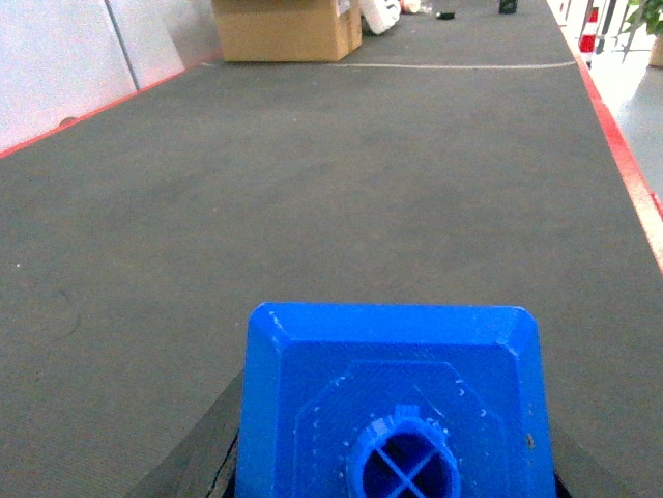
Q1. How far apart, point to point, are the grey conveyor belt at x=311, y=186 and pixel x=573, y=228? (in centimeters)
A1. 40.1 centimeters

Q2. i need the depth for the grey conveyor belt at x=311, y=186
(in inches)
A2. 27.8 inches

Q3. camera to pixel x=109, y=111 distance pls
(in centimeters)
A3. 114.9 centimeters

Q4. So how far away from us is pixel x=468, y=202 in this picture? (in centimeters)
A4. 62.8 centimeters

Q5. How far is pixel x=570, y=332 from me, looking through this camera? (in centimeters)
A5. 41.4 centimeters

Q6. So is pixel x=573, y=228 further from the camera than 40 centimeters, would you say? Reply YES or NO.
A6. YES

